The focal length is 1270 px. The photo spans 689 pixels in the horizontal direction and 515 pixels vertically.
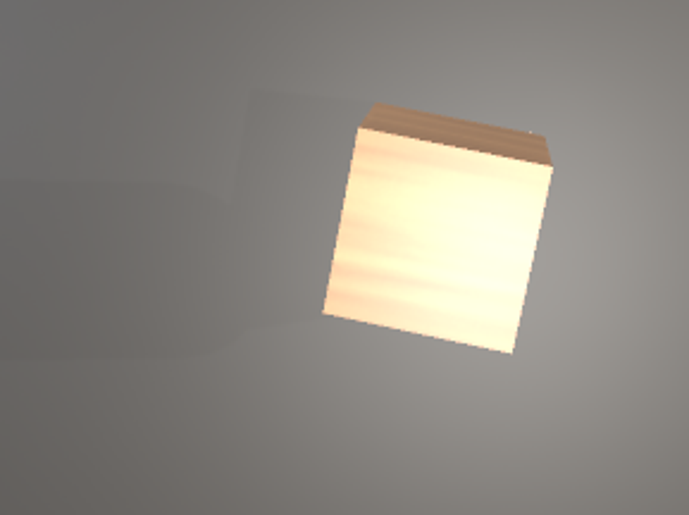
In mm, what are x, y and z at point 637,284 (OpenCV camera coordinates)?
(52, 5, 225)

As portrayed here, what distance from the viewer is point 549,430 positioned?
0.233 meters

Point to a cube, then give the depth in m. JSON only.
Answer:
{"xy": [439, 227], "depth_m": 0.195}

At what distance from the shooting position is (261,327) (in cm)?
23.5

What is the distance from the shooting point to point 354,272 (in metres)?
0.199

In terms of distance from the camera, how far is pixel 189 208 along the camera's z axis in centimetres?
23.1

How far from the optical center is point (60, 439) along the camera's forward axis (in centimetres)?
24.5

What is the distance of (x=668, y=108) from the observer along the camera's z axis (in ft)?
0.710

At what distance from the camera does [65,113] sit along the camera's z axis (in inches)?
9.01

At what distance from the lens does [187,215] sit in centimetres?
23.1

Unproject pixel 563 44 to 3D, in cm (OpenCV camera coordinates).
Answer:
(3.8, -3.7, 21.6)
